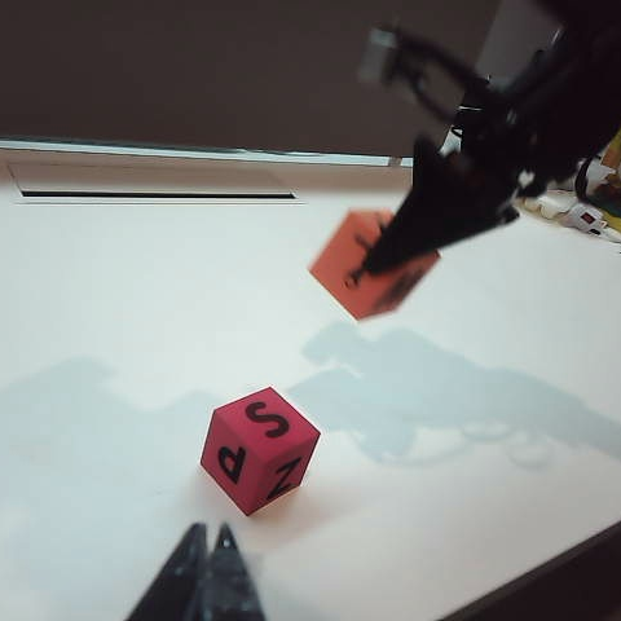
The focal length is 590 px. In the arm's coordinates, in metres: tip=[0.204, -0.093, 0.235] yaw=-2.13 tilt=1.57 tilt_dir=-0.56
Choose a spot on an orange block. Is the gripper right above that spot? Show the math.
Orange block: at (340, 264)
Spot straight below the gripper: below the image
Gap right in the image: about 0.064 m
Gap up in the image: about 0.271 m
Image right, in the arm's axes = (cos(yaw), sin(yaw)) = (cos(-2.13), sin(-2.13)) = (-0.531, -0.848)
Image up, in the arm's axes = (-sin(yaw), cos(yaw)) = (0.848, -0.531)
Move = gap right * image right + gap up * image up = 0.064 * (-0.531, -0.848) + 0.271 * (0.848, -0.531) = (0.196, -0.198) m
Target = tip + move = (0.204, -0.093) + (0.196, -0.198) = (0.400, -0.291) m
Length of the move = sqrt(0.196^2 + (-0.198)^2) = 0.279 m
Lined up (within 0.02 m)? 0.279 >= 0.02, so no
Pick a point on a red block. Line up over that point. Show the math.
Red block: at (258, 448)
Spot straight below the gripper: below the image
Gap right in the image: about 0.033 m
Gap up in the image: about 0.202 m
Image right, in the arm's axes = (cos(yaw), sin(yaw)) = (cos(-2.13), sin(-2.13)) = (-0.531, -0.848)
Image up, in the arm's axes = (-sin(yaw), cos(yaw)) = (0.848, -0.531)
Move = gap right * image right + gap up * image up = 0.033 * (-0.531, -0.848) + 0.202 * (0.848, -0.531) = (0.154, -0.135) m
Target = tip + move = (0.204, -0.093) + (0.154, -0.135) = (0.358, -0.228) m
Length of the move = sqrt(0.154^2 + (-0.135)^2) = 0.205 m
Lined up before the move (within 0.02 m)? 0.205 >= 0.02, so no
